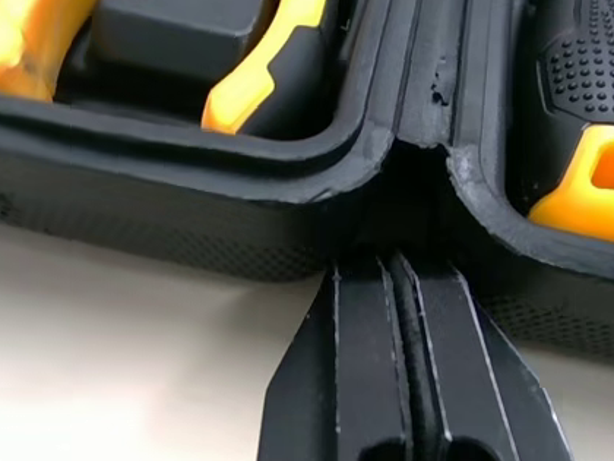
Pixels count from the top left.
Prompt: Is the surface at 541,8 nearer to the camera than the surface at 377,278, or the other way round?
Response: the surface at 377,278

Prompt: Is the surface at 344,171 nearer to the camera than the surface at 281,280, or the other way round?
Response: the surface at 344,171

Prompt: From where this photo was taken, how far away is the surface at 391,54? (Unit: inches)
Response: 3.5 in

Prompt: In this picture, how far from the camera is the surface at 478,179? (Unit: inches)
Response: 2.9 in

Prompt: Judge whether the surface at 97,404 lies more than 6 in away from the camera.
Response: nope

